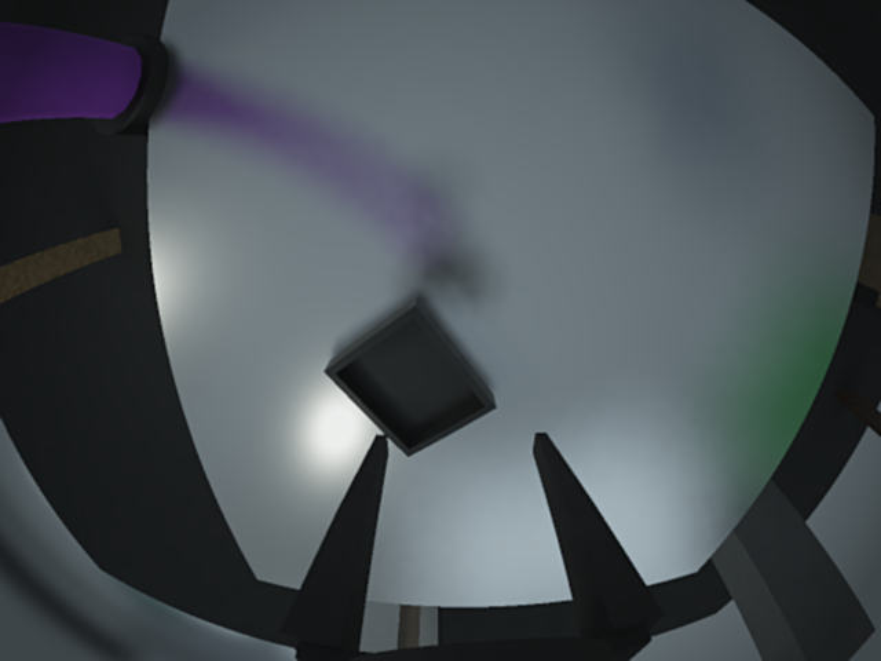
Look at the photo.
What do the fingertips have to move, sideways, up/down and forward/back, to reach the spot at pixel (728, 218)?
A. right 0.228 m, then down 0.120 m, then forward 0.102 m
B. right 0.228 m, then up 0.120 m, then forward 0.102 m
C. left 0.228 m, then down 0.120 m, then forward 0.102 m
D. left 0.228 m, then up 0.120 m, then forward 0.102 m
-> B
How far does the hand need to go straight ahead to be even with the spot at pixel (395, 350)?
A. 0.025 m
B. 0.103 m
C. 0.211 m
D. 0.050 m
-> B
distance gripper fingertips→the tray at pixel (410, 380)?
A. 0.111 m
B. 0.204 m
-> A
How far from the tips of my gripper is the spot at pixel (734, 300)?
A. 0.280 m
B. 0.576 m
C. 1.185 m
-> A
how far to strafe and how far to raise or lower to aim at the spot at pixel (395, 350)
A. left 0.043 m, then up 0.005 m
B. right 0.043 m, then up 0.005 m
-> A
